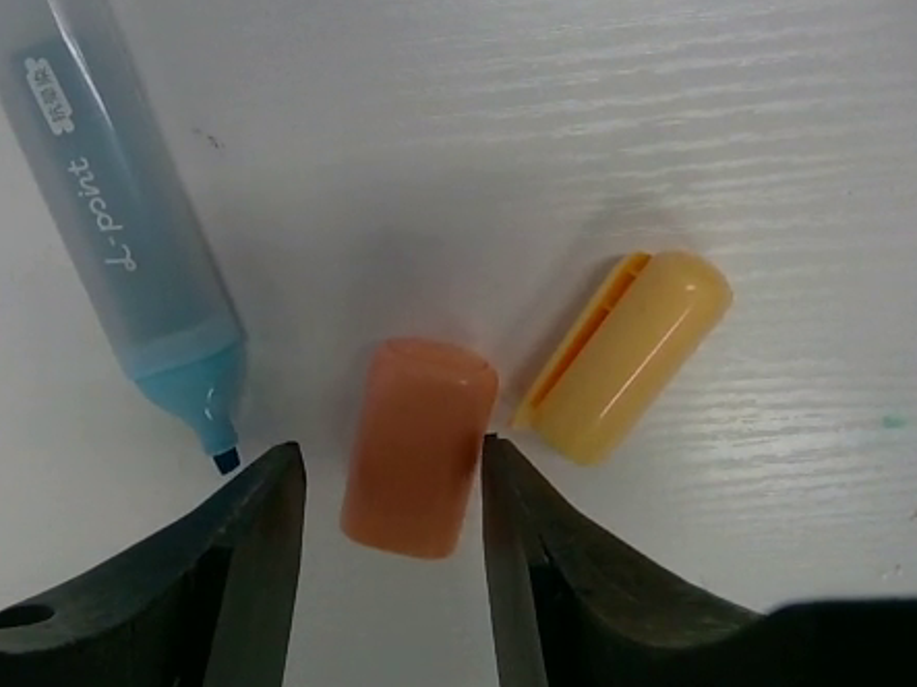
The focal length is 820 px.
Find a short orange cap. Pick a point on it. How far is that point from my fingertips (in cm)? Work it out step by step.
Where the fingertips would meet: pixel (391, 459), depth ≈ 14.9 cm
Short orange cap: pixel (417, 450), depth ≈ 15.4 cm
Ahead = object depth - fingertip depth = 15.4 - 14.9 = 0.5 cm
Right of the fingertips ≈ 0.5 cm
Down from the fingertips ≈ -0.1 cm
Distance = sqrt(ahead^2 + right^2 + down^2) = sqrt(0.5^2 + 0.5^2 + (-0.1)^2) = 0.7 cm
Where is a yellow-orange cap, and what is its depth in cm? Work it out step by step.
Location: (624, 359)
Edge pixels: (548, 445), (697, 254)
Size in the image = sqrt((697 - 548)^2 + (445 - 254)^2) = 242 px
Physical size ≈ 4.2 cm
Depth = focal length * physical size / size in the image = 820 * 4.2 / 242 = 14.2 cm
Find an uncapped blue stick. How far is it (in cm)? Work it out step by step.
Location: (96, 212)
Edge pixels: (56, 224), (177, 170)
Size in the image = sqrt((177 - 56)^2 + (224 - 170)^2) = 133 px
Physical size ≈ 2.4 cm
Depth = focal length * physical size / size in the image = 820 * 2.4 / 133 = 14.8 cm
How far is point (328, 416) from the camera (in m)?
0.17
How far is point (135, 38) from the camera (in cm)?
14.8
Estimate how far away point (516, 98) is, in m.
0.15
